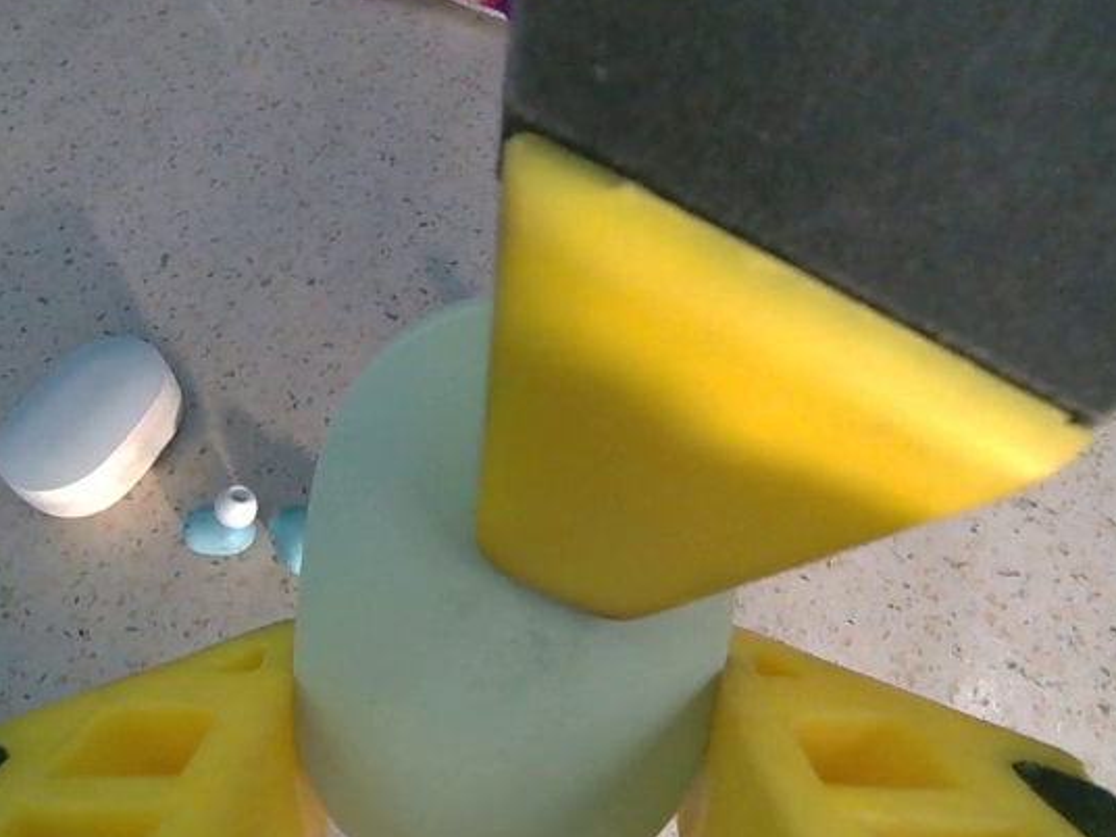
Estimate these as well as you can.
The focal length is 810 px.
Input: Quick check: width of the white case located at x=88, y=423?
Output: About 58 millimeters.
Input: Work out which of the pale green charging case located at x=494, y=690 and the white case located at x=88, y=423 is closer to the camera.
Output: The pale green charging case.
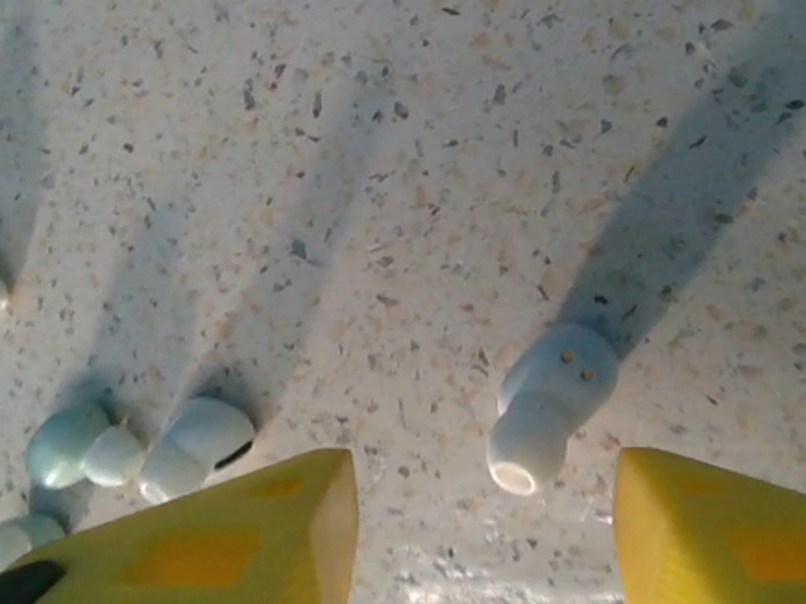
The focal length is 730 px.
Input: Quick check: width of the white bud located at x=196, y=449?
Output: About 12 millimeters.
